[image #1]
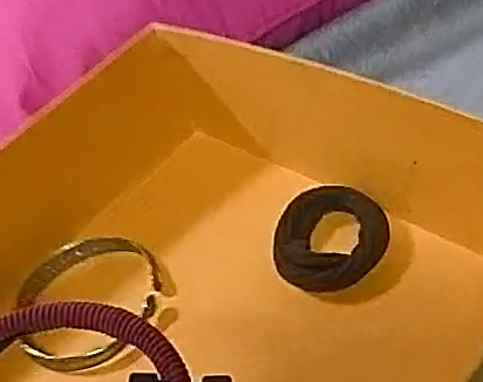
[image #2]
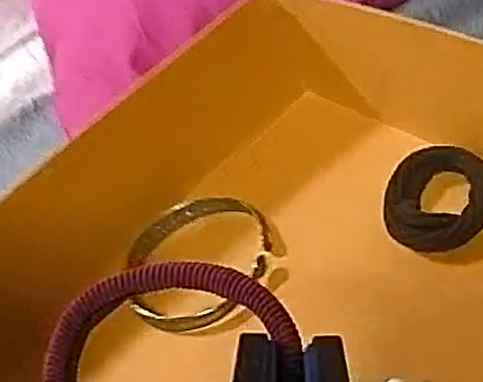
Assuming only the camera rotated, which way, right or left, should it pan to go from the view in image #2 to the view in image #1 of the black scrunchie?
Right.

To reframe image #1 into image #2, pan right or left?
Left.

